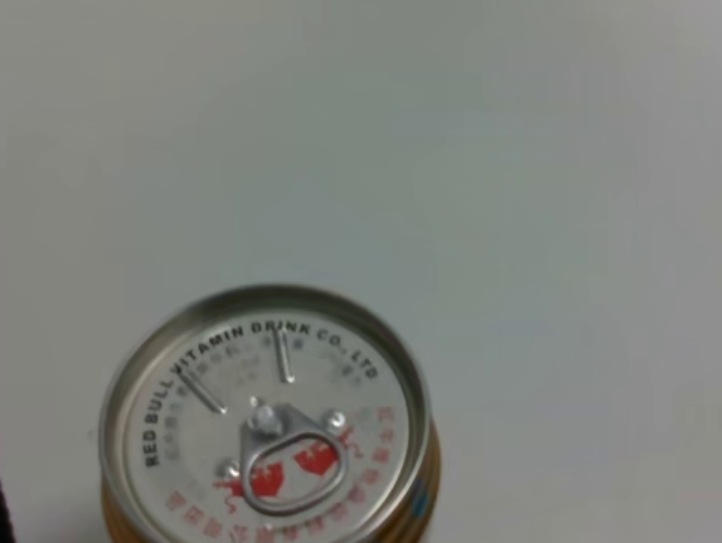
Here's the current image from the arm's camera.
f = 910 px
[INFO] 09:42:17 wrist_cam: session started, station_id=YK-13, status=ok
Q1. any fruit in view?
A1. No, none visible.

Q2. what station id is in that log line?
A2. The station id is YK-13.

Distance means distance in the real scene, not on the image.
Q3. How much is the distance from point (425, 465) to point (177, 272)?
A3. Somewhere around 150 millimeters.

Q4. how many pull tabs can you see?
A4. Just one.

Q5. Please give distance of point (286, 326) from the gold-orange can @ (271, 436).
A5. They're about 21 millimeters apart.

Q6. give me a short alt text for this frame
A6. A drink can seen from above on a plain pale surface.

